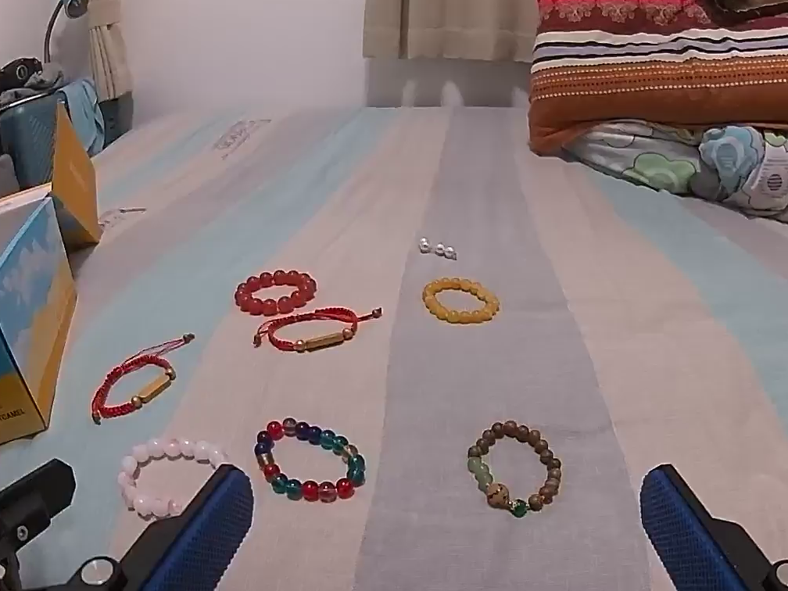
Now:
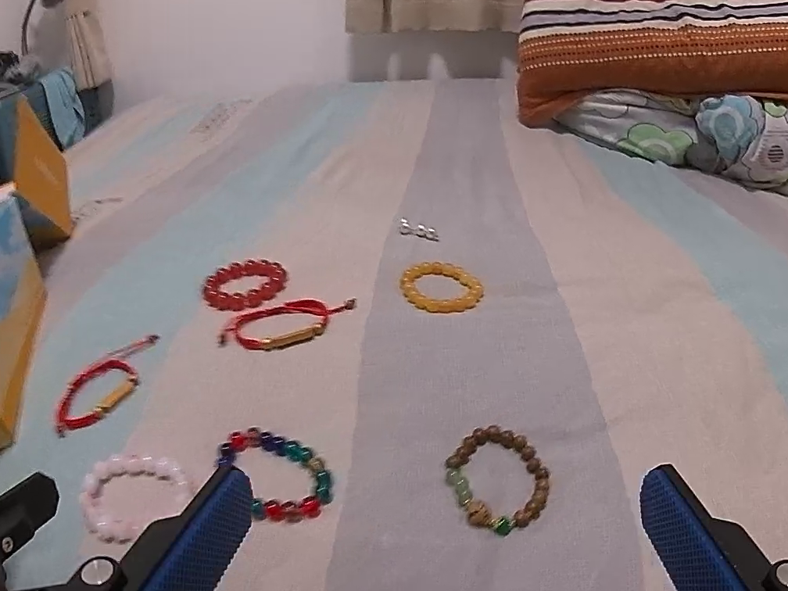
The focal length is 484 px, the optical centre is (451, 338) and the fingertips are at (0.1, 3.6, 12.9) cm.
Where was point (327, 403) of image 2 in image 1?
[357, 399]
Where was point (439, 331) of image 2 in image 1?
[459, 339]
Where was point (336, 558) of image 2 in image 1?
[368, 534]
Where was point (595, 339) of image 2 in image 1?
[601, 351]
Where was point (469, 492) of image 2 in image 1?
[489, 477]
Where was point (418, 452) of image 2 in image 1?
[442, 442]
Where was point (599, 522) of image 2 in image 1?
[606, 509]
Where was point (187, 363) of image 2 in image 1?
[223, 361]
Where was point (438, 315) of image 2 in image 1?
[458, 325]
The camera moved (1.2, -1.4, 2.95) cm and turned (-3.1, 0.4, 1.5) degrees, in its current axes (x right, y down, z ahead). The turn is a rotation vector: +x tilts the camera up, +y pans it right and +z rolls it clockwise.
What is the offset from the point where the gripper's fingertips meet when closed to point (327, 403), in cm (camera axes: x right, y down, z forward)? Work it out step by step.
Match in image 1: (357, 399)
Lens distortion: too large to triangulate
Estimated depth ≈ 28.3 cm
Right of the camera ≈ -7.5 cm
Down from the camera ≈ 3.9 cm
From the fingertips = (right, down, depth) - fingertips = (-7.5, 3.9, 28.3) - (0.1, 3.6, 12.9) = (-7.6, 0.3, 15.4) cm
Between the fingers? no
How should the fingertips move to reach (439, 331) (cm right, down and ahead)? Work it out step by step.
Match in image 1: (459, 339)
Lens distortion: small
Without the rotation = (459, 339) rotated by (3.1, -0.4, -1.5) degrees = (455, 313)
Shift in y = 313 - 331 = -18 px
Pixels from centre = 313 - 338 = -25 px
Depth = (focal length × move down - pixels from centre × move ahead) / shift = (484 × (-1.4) - (-25) × 2.95) / (-18) = (-677.6 - (-73.75)) / (-18) = -603.85 / (-18) = 33.5 cm
Right of the camera = (x - centre x) × depth / focal length = (439 - 451) × 33.5 / 484 = -0.8 cm
Down from the camera = (y - centre y) × depth / focal length = (331 - 338) × 33.5 / 484 = -0.5 cm
From the fingertips = (right, down, depth) - fingertips = (-0.8, -0.5, 33.5) - (0.1, 3.6, 12.9) = (-0.9, -4.1, 20.6) cm
Between the fingers? no
